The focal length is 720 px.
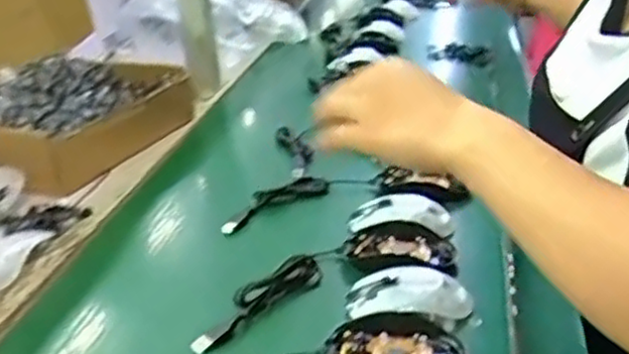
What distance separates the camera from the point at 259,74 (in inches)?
52.61

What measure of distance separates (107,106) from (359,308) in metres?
0.516

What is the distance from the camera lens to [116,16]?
1.593 m

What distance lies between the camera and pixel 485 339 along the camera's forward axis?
55.7 cm

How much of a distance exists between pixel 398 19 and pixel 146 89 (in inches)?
24.89

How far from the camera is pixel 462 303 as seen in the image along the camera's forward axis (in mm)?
571

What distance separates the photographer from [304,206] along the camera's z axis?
780mm

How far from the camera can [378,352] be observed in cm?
53.3

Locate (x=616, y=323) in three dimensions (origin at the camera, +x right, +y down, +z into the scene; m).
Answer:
(0.190, 0.092, 0.428)

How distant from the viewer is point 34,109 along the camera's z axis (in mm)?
932

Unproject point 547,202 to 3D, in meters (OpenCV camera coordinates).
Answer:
(0.148, 0.016, 0.440)

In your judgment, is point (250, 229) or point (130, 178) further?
point (130, 178)

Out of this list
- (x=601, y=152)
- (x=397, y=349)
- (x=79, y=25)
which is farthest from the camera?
(x=79, y=25)

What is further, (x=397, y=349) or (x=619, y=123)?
(x=619, y=123)

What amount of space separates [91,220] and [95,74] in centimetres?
34.7

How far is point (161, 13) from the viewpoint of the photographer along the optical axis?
48.99 inches

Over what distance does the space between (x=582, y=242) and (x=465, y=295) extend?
170 mm

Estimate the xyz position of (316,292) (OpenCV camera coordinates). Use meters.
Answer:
(0.002, 0.100, 0.615)

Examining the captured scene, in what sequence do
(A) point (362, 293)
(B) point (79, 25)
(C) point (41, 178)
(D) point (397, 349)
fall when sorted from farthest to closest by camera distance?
(B) point (79, 25) > (C) point (41, 178) > (A) point (362, 293) > (D) point (397, 349)

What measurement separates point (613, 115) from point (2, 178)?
0.606m

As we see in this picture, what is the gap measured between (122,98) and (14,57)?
0.133 m

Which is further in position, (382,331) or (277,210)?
(277,210)

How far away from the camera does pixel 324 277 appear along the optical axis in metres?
0.634
